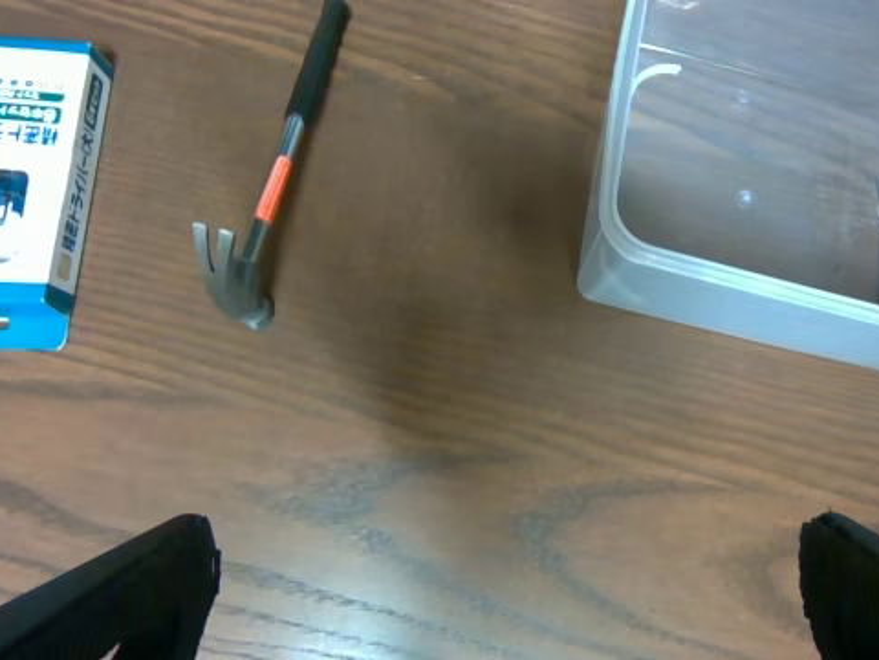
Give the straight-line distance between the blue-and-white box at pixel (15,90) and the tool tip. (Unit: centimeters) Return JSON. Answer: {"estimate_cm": 33.0}
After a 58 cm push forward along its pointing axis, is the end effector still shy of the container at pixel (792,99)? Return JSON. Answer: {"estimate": false}
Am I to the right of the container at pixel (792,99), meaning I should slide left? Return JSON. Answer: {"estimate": false}
